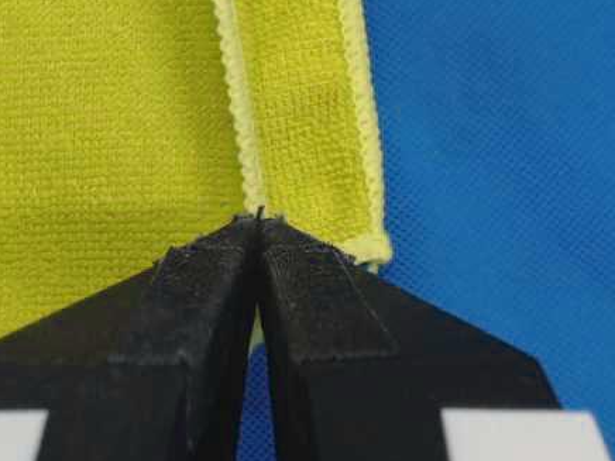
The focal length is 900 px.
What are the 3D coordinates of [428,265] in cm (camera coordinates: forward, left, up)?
(13.8, -1.8, -0.5)

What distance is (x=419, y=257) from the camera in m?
0.14

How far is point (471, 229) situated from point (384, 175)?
0.062ft

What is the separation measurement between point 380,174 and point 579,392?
0.235 ft

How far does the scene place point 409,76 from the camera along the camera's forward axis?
16.7cm

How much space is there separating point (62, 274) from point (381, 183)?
5.9cm

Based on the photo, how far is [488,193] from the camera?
0.17 m

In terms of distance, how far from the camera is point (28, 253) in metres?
0.16

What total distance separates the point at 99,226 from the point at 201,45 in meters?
0.04

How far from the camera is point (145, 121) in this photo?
0.16 metres

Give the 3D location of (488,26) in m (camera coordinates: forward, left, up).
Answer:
(0.168, -0.034, 0.038)

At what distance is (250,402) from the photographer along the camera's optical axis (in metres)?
0.16

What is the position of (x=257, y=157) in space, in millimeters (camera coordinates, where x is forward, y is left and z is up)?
(157, 9, 13)

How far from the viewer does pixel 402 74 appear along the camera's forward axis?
0.17 m

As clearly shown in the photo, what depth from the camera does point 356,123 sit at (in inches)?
6.15

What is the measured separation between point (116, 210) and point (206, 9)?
4.0cm

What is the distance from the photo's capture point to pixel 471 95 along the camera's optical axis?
0.17m

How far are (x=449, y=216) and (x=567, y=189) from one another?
0.076 ft
